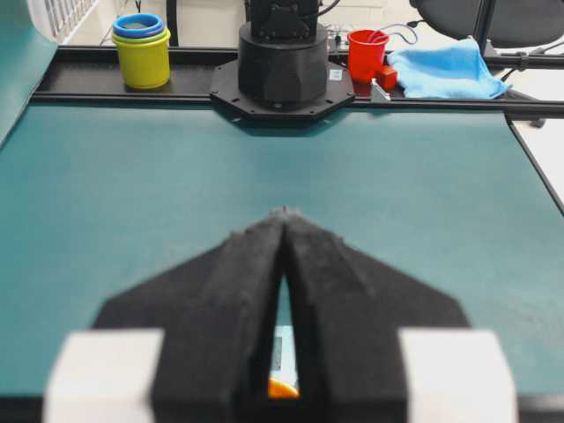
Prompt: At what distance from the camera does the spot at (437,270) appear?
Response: 54.5cm

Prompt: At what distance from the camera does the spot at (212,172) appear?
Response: 69.2cm

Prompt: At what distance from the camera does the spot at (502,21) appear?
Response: 159.1cm

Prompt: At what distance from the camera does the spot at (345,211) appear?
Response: 62.5cm

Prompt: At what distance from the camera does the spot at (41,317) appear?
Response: 47.7cm

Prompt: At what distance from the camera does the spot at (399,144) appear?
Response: 75.4cm

